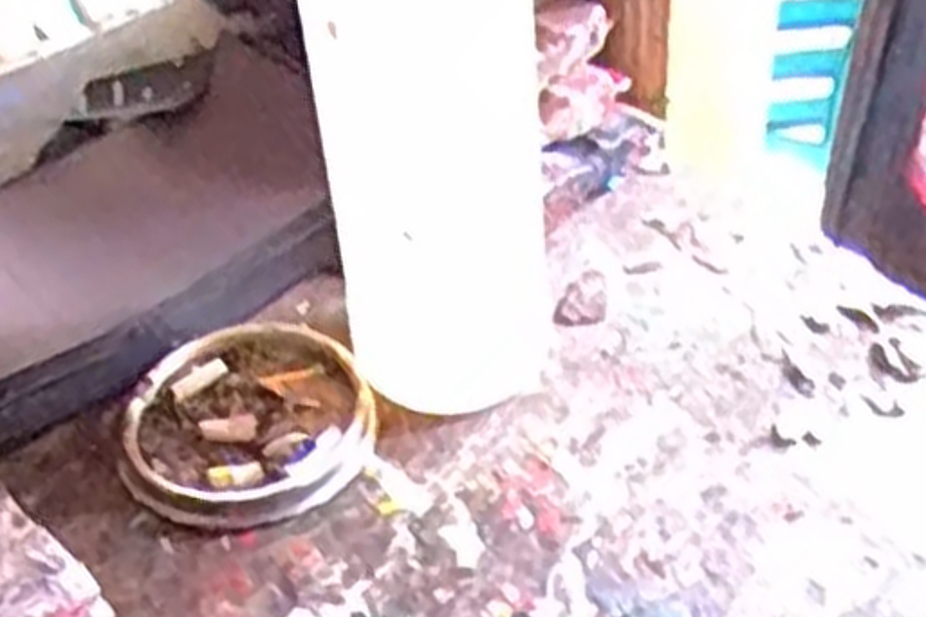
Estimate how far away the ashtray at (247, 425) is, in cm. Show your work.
Edges: (119, 425), (378, 425)
True size ~ 10.4 cm
Size in pixels = 378 - 119 = 259 px
Focal length ~ 1350 px
Depth = focal length * true size / size in pixels = 1350 * 10.4 / 259 = 54.2 cm
